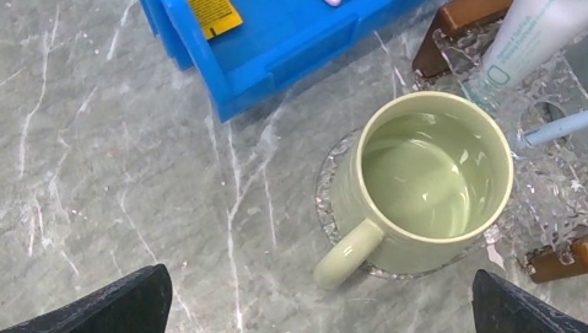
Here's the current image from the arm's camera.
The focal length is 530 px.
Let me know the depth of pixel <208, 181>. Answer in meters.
Approximately 0.382 meters.
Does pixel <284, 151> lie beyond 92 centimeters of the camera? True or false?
False.
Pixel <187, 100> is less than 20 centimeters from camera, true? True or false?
False.
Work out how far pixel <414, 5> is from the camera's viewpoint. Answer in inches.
Approximately 15.8 inches.
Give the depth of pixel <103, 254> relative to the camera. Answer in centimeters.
Approximately 36.4 centimeters.
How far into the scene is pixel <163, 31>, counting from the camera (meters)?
Approximately 0.345 meters.
